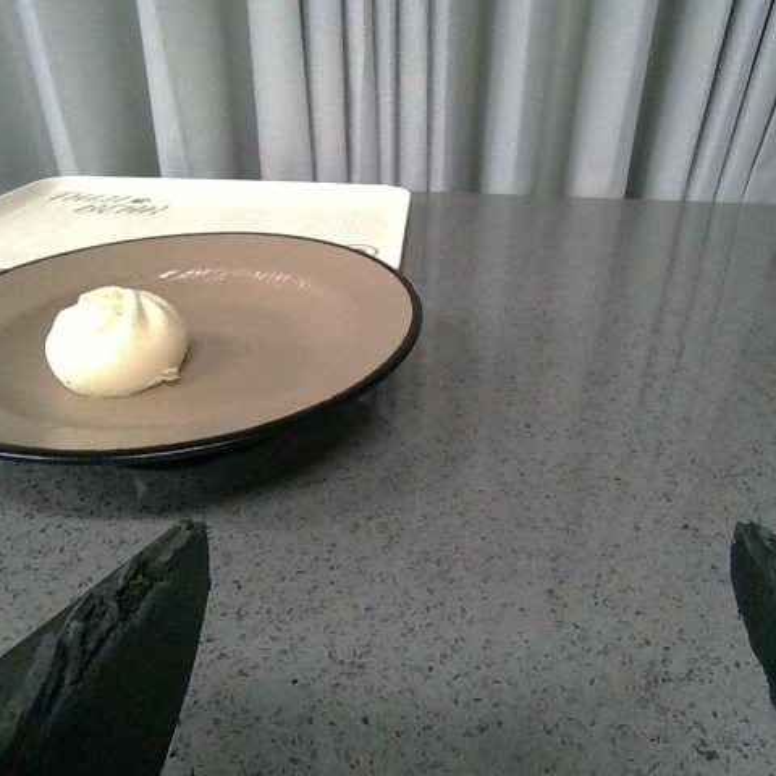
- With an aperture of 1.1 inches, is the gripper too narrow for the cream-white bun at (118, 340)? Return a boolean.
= true
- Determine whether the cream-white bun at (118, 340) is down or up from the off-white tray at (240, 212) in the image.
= down
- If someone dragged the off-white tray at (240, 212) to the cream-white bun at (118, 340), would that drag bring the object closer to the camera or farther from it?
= closer
